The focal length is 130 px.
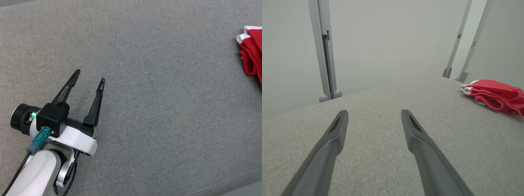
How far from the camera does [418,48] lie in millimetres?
882

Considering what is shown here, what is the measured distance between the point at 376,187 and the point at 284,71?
51.1 centimetres

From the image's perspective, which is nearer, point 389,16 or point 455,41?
point 389,16

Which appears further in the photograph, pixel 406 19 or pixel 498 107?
pixel 406 19

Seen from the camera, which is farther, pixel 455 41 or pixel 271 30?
pixel 455 41

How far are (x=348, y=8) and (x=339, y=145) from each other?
23.34 inches

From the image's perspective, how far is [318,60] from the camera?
0.511 metres

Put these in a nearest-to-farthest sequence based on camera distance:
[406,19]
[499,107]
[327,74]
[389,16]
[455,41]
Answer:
1. [499,107]
2. [327,74]
3. [389,16]
4. [406,19]
5. [455,41]

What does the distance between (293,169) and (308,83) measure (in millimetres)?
449

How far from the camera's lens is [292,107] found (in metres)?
0.504

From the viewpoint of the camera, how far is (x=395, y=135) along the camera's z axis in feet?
0.759

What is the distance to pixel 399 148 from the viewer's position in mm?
208

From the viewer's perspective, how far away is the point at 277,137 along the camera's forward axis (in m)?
0.200

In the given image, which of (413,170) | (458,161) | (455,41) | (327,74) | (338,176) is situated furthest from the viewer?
(455,41)

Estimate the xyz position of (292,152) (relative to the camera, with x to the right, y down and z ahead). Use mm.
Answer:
(-147, 80, 176)

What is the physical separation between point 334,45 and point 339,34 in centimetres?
4.9

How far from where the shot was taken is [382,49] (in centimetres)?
70.4

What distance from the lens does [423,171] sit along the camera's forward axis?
68 mm

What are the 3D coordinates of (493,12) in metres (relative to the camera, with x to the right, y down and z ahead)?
(0.637, -0.543, 0.907)

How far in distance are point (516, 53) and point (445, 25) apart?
46.2 cm

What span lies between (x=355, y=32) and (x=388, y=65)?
0.264 meters

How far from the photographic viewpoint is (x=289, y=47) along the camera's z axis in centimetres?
42.5

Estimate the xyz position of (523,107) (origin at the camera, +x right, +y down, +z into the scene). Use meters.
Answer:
(0.299, 0.022, 0.326)
